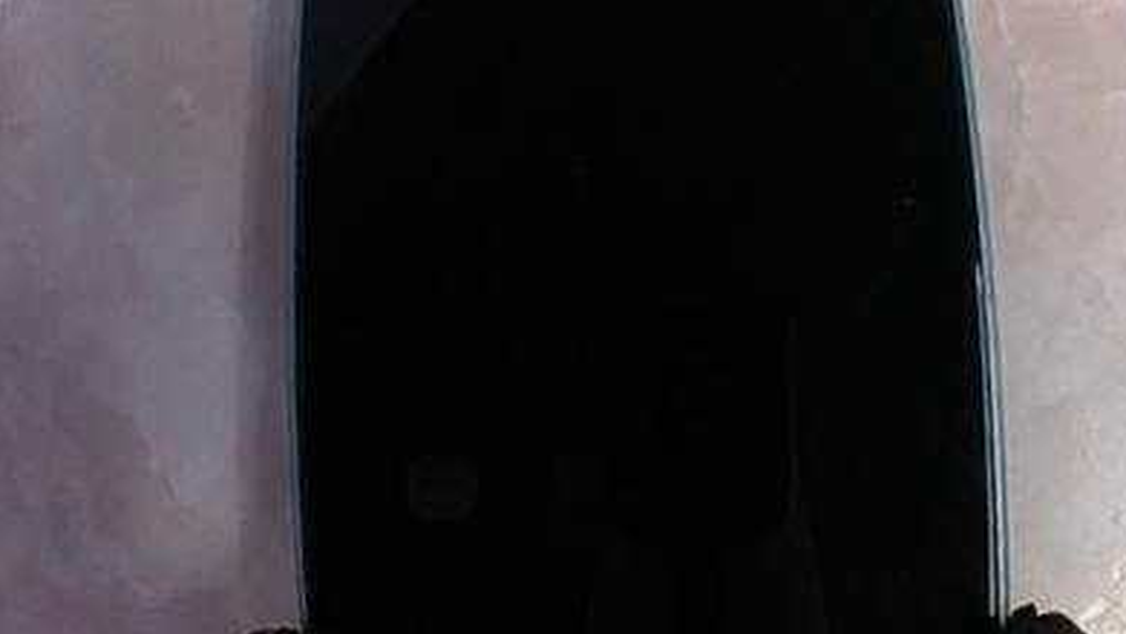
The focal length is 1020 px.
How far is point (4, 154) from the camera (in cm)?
12.6
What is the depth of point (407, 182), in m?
0.099
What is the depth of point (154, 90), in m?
0.124
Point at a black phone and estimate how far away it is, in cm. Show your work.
Pixel: (649, 430)
Edges: (293, 328), (987, 304)
Size in pixels = sqrt((987 - 293)^2 + (328 - 304)^2) = 694 px
True size ≈ 6.9 cm
Distance from the camera = focal length * true size / size in pixels = 1020 * 6.9 / 694 = 10.1 cm
